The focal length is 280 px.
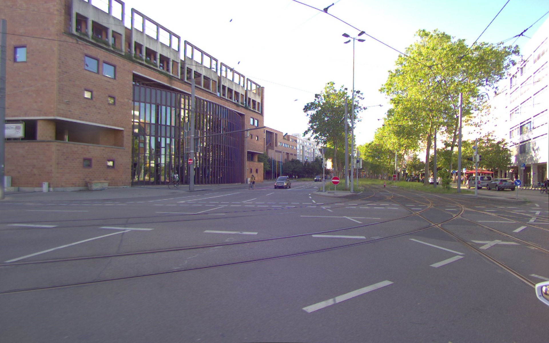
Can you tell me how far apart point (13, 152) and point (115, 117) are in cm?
922

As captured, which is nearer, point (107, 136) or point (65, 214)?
point (65, 214)

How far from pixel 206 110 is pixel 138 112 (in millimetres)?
9126

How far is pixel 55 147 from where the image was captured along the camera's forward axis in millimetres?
25644

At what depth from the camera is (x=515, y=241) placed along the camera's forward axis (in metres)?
6.22

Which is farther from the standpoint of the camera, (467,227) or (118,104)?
(118,104)

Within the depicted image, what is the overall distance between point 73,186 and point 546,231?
3200 cm

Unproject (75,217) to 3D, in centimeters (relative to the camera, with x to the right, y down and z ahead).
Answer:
(-597, 125, 833)

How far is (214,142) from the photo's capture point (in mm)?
41380

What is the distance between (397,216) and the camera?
9.68 m

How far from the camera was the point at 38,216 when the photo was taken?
833cm

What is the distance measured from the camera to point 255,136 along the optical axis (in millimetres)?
58987

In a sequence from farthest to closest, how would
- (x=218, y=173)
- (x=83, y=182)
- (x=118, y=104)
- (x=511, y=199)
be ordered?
(x=218, y=173) → (x=118, y=104) → (x=83, y=182) → (x=511, y=199)

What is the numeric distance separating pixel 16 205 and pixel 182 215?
7.51 meters

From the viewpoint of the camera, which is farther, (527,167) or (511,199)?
(527,167)

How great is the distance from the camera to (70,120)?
93.5 feet

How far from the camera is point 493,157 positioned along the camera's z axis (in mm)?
48573

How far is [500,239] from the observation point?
636cm

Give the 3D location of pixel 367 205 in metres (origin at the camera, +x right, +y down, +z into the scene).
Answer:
(4.14, 1.40, 12.84)

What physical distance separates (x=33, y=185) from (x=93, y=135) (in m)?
8.30

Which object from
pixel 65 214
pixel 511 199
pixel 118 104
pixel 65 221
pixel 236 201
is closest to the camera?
pixel 65 221

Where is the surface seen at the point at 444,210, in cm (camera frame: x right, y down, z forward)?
(687, 144, 1152)

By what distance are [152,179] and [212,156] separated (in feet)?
30.2
